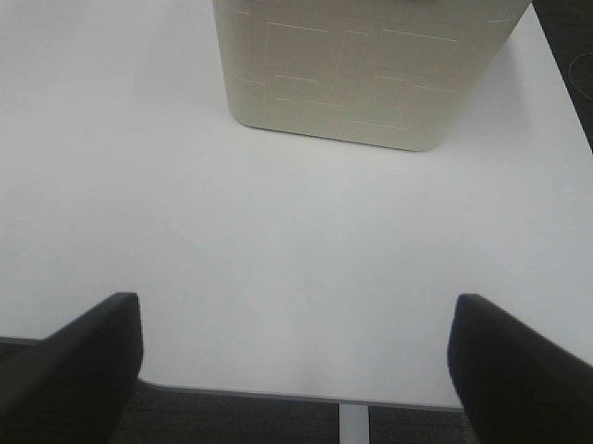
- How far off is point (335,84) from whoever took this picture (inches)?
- 15.3 inches
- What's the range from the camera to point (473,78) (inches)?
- 14.4 inches
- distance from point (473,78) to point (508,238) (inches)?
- 5.8 inches
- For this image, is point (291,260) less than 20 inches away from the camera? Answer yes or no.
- yes
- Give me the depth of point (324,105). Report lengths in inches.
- 16.4 inches
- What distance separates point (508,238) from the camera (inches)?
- 16.4 inches
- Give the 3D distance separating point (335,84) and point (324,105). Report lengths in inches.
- 1.2 inches
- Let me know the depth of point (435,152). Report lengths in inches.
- 18.4 inches
